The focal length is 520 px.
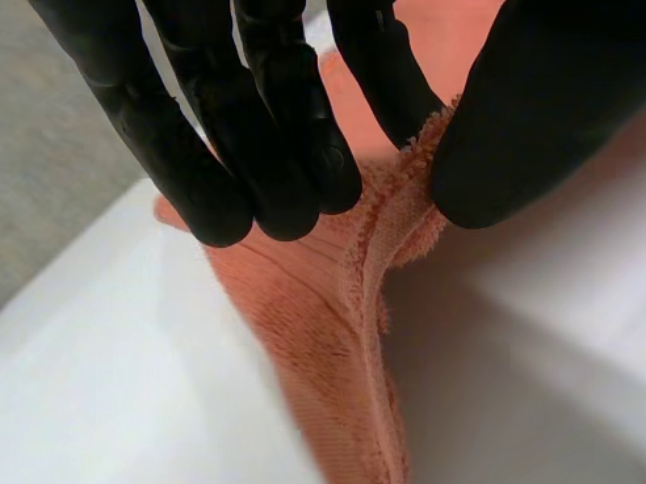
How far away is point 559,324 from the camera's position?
157 mm

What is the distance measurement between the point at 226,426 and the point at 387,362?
7.9 centimetres

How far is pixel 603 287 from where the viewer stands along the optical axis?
0.157 meters

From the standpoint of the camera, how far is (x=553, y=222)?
0.605 feet

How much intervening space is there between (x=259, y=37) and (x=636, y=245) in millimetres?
131

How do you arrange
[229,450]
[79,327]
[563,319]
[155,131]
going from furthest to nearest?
[79,327], [229,450], [563,319], [155,131]

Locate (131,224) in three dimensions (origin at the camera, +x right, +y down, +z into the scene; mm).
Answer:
(-181, -16, 496)

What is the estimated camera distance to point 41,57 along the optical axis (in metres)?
0.522

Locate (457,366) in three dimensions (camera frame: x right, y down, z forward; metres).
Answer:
(0.045, 0.042, 0.170)

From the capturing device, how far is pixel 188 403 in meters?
0.245

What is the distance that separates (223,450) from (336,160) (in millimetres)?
140

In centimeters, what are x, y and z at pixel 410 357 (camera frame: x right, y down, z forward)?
(3.1, 4.2, 18.4)

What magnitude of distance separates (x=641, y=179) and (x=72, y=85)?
540mm

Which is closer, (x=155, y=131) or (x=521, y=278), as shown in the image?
(x=155, y=131)

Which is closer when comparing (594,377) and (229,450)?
(594,377)

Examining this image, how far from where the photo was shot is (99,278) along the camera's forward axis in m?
0.449

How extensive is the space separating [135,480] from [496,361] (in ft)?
0.555

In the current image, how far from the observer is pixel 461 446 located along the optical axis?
0.151 meters

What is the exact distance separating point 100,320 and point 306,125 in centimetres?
30.8

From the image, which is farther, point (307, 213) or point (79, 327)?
point (79, 327)

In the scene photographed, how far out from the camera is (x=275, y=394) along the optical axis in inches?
8.46

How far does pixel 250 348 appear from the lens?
0.808ft

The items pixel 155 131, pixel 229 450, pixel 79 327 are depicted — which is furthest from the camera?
pixel 79 327
